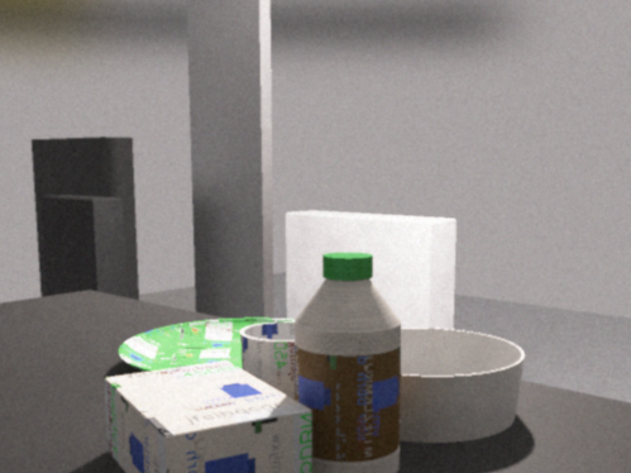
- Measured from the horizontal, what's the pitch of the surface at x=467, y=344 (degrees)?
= 86
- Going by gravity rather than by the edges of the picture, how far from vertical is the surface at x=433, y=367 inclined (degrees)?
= 7
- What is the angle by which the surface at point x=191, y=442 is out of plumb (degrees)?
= 0
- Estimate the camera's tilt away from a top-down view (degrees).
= 84
